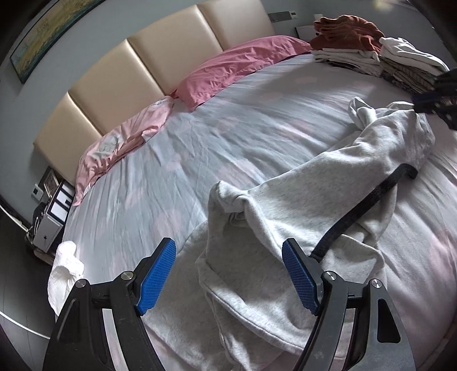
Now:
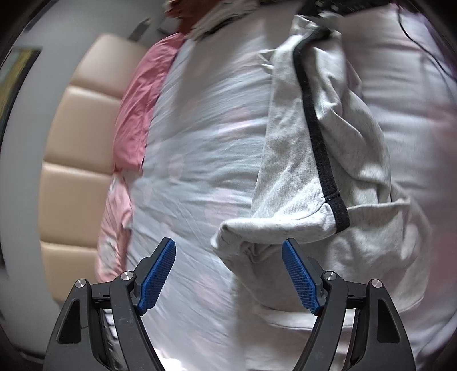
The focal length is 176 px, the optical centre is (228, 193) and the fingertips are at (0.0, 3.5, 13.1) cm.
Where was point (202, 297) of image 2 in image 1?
[157, 226]
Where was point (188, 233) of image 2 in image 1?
[193, 173]
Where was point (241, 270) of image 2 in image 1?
[215, 224]
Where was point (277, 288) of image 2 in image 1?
[231, 257]
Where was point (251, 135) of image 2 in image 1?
[302, 145]
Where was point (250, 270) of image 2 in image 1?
[221, 228]
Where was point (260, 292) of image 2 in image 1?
[215, 249]
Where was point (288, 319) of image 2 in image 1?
[219, 287]
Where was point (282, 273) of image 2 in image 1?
[245, 248]
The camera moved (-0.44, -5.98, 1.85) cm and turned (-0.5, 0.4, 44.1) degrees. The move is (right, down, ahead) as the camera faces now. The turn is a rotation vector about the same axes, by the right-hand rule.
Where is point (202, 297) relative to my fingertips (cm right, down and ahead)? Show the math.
Same point in image 1: (157, 226)
Lens distortion: too large to triangulate
Depth ≈ 28.6 cm
Right of the camera ≈ -5.0 cm
Down from the camera ≈ 19.5 cm
Offset = (right, down, depth) − fingertips = (-5.0, 19.5, 28.6) − (0.0, 3.5, 13.1) = (-5.0, 16.0, 15.5) cm
Would closing now pinch that exact spot? no
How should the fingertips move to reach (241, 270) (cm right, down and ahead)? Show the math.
Same point in image 1: (215, 224)
Lens distortion: too large to triangulate
Depth ≈ 19.4 cm
Right of the camera ≈ 1.5 cm
Down from the camera ≈ 9.1 cm
Offset = (right, down, depth) − fingertips = (1.5, 9.1, 19.4) − (0.0, 3.5, 13.1) = (1.5, 5.6, 6.3) cm
Would closing now pinch that exact spot? no
